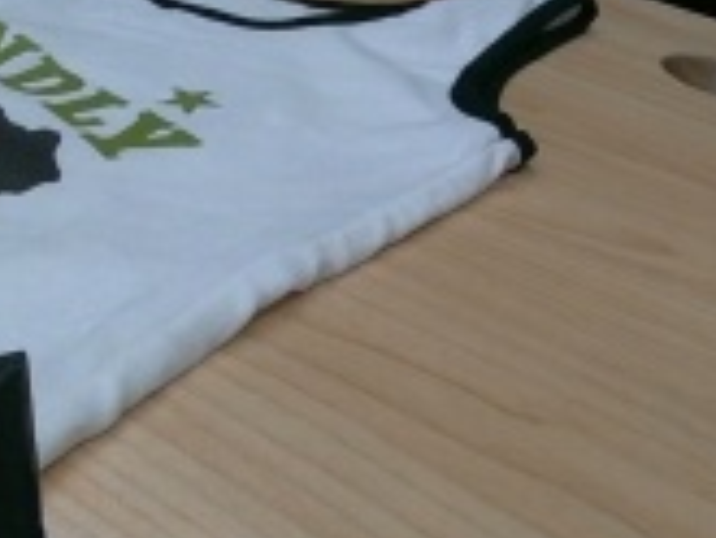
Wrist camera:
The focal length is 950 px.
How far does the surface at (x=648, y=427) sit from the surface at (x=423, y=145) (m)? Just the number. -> 0.120
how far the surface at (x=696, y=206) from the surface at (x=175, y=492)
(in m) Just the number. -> 0.197
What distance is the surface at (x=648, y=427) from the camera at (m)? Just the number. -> 0.200
